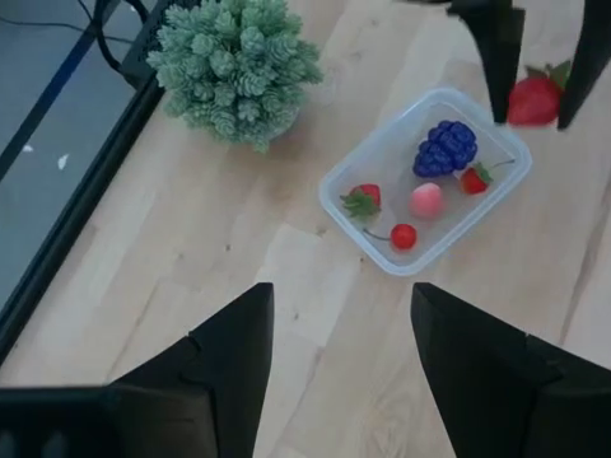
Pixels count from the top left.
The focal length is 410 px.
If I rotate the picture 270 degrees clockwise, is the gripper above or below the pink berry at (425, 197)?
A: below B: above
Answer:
A: below
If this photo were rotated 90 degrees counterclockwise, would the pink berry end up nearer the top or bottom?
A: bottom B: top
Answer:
B: top
